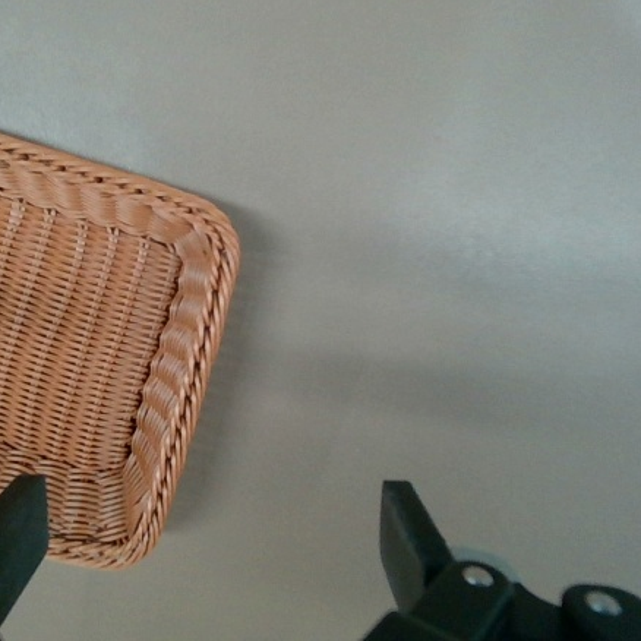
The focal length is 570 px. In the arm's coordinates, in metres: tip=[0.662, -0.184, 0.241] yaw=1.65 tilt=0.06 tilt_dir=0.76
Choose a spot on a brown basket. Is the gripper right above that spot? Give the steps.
Brown basket: at (3, 305)
Spot straight below the gripper: (224, 340)
Error right in the image ≈ -0.151 m
Error up in the image ≈ 0.028 m
Image right, in the arm's axes = (cos(yaw), sin(yaw)) = (cos(1.65), sin(1.65)) = (-0.079, 0.997)
Image up, in the arm's axes = (-sin(yaw), cos(yaw)) = (-0.997, -0.079)
Move = error right × image right + error up × image up = -0.151 × (-0.079, 0.997) + 0.028 × (-0.997, -0.079) = (-0.016, -0.153) m
Target = tip + move = (0.662, -0.184) + (-0.016, -0.153) = (0.646, -0.337) m
Distance to move = √((-0.016)² + (-0.153)²) = 0.154 m
Lined up (within 0.02 m)? 0.154 ≥ 0.02, so no
